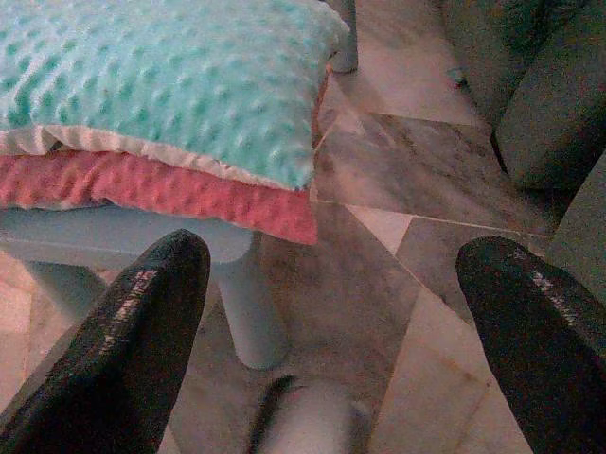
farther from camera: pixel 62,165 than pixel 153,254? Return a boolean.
True
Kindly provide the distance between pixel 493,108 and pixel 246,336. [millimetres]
700
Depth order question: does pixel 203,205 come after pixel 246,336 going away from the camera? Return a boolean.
False
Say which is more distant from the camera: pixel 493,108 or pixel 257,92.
pixel 493,108
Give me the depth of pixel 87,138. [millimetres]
294
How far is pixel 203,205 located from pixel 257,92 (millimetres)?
120
